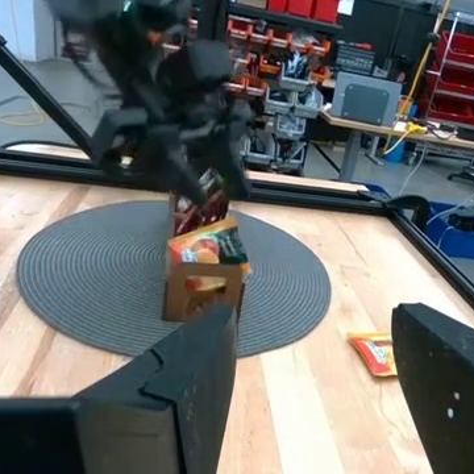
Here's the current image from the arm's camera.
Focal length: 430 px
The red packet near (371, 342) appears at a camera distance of 0.449 m.
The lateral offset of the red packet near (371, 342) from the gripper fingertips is 0.092 m to the right.
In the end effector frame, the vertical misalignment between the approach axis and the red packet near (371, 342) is 0.208 m down.
